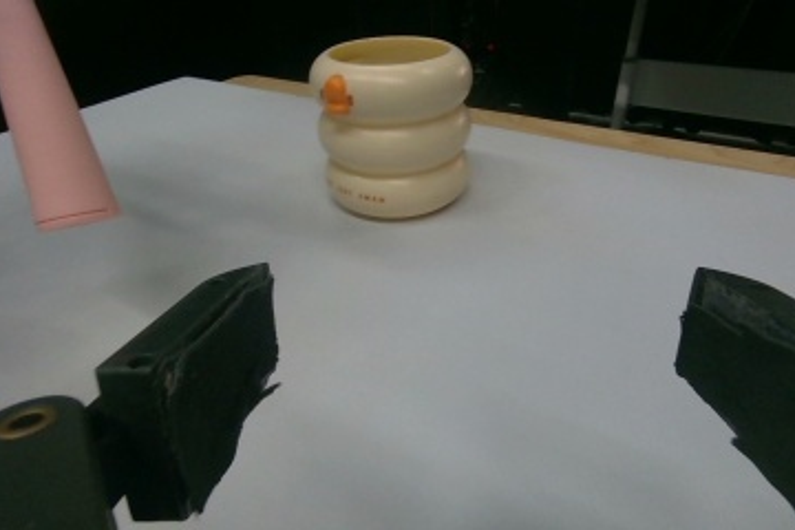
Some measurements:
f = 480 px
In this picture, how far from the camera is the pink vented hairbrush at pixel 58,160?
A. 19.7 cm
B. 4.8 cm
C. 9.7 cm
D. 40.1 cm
A
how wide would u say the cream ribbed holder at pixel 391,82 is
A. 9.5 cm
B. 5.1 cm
A
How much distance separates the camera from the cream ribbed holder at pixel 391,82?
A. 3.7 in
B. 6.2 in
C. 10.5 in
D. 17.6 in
C
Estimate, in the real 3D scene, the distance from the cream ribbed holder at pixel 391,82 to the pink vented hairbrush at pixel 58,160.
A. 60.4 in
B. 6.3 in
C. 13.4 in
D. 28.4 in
B
